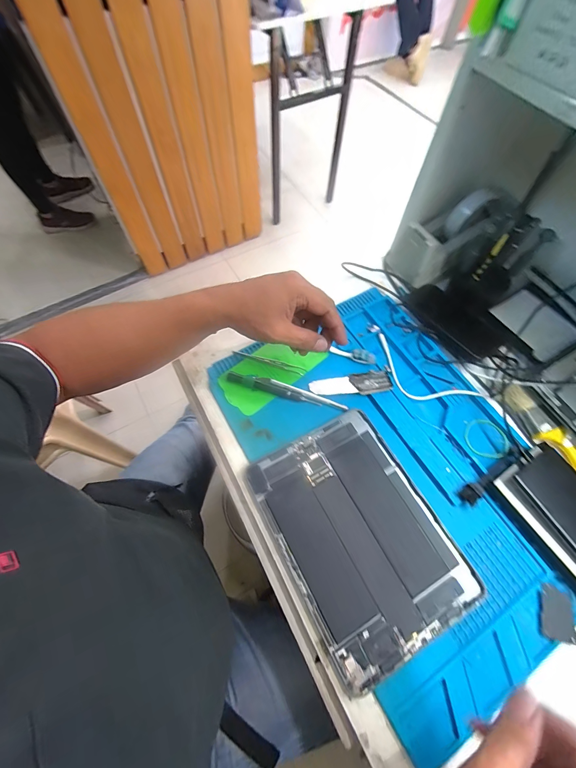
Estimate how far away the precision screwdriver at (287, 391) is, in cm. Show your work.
Edge pixels: (226, 375), (348, 409)
Actual size parallel to the image plane ≈ 17.5 cm
Size in the image = √((348 - 226)² + (409 - 375)²) = 127 px
Focal length ≈ 320 px
Depth = focal length · actual size / size in the image = 320 · 17.5 / 127 = 44.1 cm
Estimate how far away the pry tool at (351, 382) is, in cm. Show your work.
Edge pixels: (311, 392), (389, 377)
Actual size parallel to the image plane ≈ 11.1 cm
Size in the image = √((389 - 311)² + (392 - 377)²) = 79 px
Depth = focal length · actual size / size in the image = 320 · 11.1 / 79 = 45.0 cm
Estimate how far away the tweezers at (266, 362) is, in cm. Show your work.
Edge pixels: (234, 351), (306, 372)
Actual size parallel to the image plane ≈ 10.8 cm
Size in the image = √((306 - 234)² + (372 - 351)²) = 75 px
Depth = focal length · actual size / size in the image = 320 · 10.8 / 75 = 46.1 cm
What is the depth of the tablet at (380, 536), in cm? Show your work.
Edge pixels: (286, 446), (422, 647)
Actual size parallel to the image plane ≈ 28.3 cm
Size in the image = √((422 - 286)² + (647 - 446)²) = 243 px
Depth = focal length · actual size / size in the image = 320 · 28.3 / 243 = 37.3 cm
